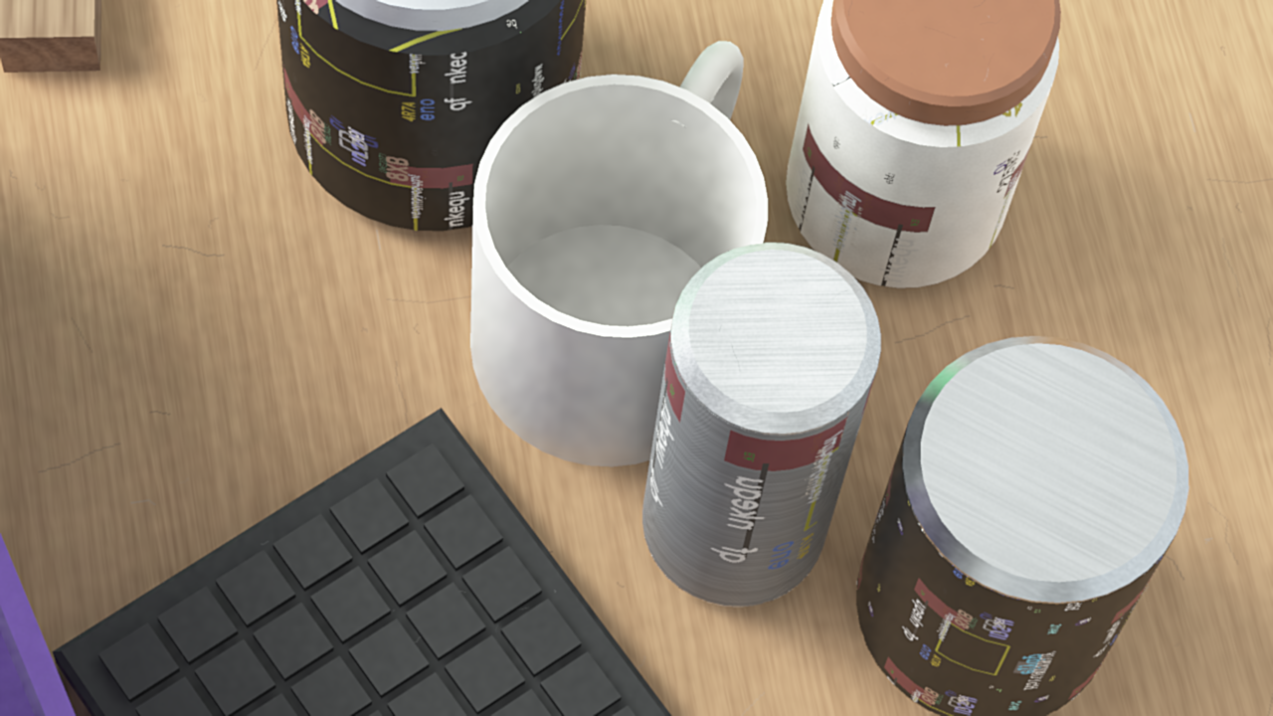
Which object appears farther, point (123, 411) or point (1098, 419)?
point (123, 411)

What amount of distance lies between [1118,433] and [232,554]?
0.824 ft

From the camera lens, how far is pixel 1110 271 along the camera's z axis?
3.199 feet

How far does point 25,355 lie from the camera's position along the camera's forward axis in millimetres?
944

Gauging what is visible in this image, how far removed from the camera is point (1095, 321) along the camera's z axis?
3.176ft

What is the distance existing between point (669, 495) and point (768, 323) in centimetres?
8.0

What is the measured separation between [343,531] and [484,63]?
140 mm

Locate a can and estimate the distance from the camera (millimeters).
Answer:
[757, 421], 804 millimeters

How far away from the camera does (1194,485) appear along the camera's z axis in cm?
94.8

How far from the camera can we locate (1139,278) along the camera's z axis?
0.97 m

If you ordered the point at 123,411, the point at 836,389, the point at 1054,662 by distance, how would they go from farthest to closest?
the point at 123,411 → the point at 1054,662 → the point at 836,389

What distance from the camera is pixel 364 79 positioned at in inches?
34.83

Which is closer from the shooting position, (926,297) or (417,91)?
(417,91)

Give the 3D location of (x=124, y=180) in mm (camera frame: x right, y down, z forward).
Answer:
(-153, -53, 969)

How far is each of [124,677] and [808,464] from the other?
20.2 centimetres

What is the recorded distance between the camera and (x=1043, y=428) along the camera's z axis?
2.729 ft

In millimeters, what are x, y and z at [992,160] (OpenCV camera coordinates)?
(98, -55, 897)

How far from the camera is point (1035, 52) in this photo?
87.2cm
